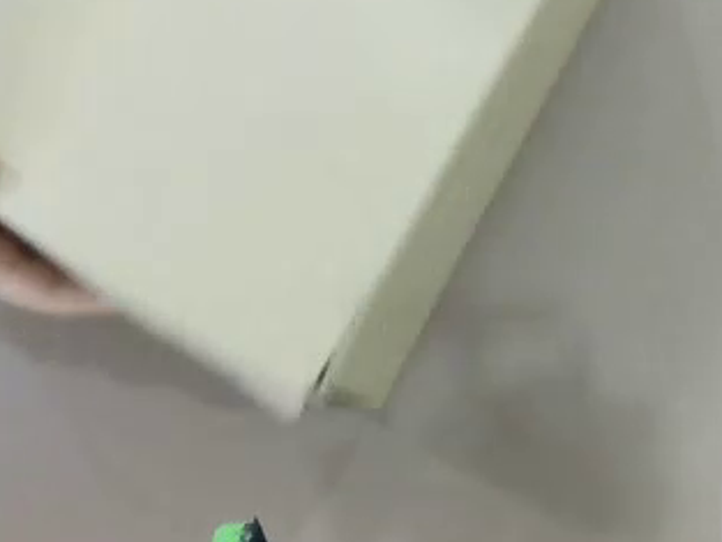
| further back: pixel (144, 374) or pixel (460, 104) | pixel (144, 374) |
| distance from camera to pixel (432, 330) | 16.7 inches |
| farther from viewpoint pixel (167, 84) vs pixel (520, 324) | pixel (520, 324) |
